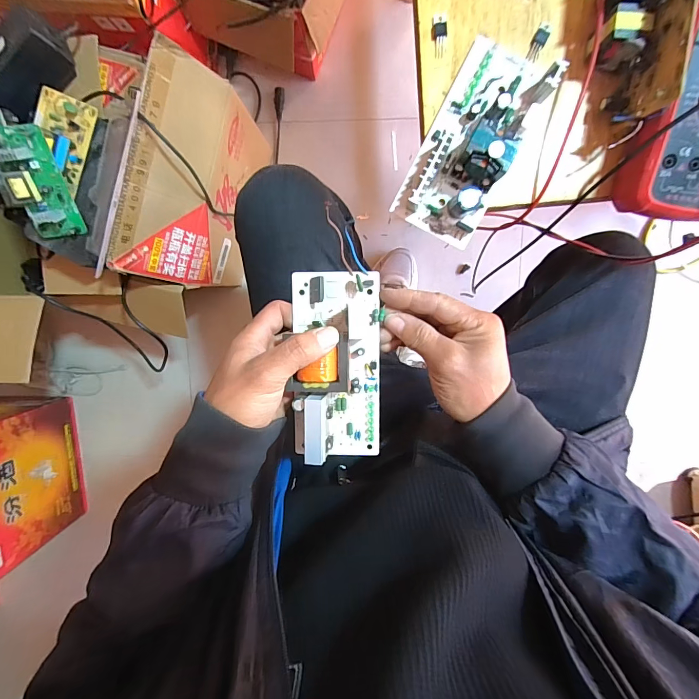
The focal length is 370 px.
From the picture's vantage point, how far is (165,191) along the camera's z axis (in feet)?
1.749

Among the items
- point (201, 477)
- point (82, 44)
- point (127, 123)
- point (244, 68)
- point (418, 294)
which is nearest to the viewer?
point (201, 477)

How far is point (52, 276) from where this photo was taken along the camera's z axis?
59.9cm

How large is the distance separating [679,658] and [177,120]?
0.705m

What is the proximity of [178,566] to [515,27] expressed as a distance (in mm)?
473

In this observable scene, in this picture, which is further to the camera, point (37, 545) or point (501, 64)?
point (37, 545)

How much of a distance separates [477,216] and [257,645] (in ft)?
1.093

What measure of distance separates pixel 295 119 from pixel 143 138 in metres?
0.422

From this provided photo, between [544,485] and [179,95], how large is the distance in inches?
24.67

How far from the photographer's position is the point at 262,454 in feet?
1.015

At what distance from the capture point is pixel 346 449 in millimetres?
337

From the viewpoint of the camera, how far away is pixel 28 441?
0.828 m

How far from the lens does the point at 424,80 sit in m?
0.299

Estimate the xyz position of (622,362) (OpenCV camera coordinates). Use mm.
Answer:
(330, 15, 445)

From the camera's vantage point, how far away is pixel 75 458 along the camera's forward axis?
953 millimetres

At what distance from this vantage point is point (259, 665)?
19.5 cm

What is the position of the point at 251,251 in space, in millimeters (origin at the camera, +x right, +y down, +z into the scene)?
(-106, -106, 401)

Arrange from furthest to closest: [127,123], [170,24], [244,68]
[244,68], [170,24], [127,123]

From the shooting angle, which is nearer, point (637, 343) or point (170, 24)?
point (637, 343)

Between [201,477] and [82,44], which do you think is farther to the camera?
[82,44]

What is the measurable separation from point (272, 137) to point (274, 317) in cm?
67.5

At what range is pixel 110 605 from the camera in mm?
247

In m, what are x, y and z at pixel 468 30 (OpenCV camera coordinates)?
(0.094, -0.251, 0.290)
